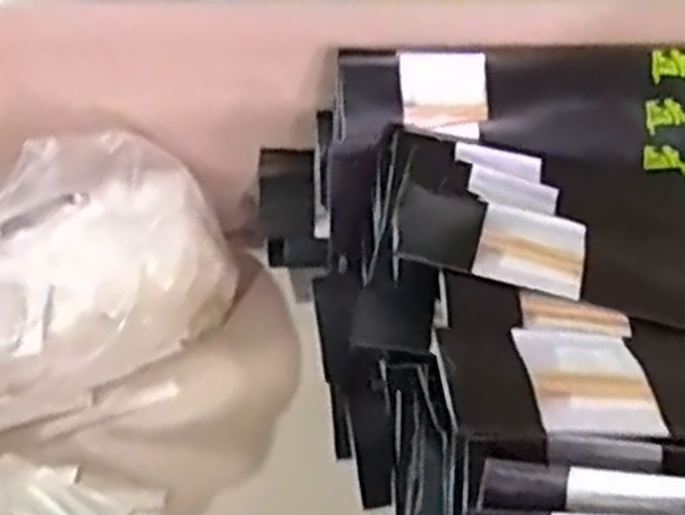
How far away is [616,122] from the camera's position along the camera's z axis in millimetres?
645

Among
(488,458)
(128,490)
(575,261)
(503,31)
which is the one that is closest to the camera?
(488,458)

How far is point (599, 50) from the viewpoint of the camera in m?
0.656

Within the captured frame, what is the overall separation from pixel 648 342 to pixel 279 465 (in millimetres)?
250

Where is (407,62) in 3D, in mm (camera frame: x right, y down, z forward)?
(46, -134, 633)

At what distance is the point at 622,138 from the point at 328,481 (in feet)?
1.017

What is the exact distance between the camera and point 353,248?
636 mm

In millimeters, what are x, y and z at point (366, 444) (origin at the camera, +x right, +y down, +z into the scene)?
(16, 116, 588)

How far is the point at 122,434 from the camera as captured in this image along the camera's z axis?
61.7 cm

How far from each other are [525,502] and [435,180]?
0.233 metres

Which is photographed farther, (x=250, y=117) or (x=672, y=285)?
(x=250, y=117)

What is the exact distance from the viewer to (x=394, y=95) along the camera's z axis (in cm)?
62.7

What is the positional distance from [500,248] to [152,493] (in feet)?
0.850

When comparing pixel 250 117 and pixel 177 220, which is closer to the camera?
pixel 177 220

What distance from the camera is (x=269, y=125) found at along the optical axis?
701mm

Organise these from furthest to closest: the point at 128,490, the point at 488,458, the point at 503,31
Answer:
the point at 503,31 → the point at 128,490 → the point at 488,458

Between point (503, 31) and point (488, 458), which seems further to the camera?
point (503, 31)

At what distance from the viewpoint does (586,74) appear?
651 millimetres

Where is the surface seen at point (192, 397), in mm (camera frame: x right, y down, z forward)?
(-98, 93, 639)

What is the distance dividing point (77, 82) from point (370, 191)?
25.3 centimetres

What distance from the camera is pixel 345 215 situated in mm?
638

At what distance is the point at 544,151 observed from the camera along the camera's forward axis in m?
0.633

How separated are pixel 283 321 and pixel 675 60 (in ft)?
1.129
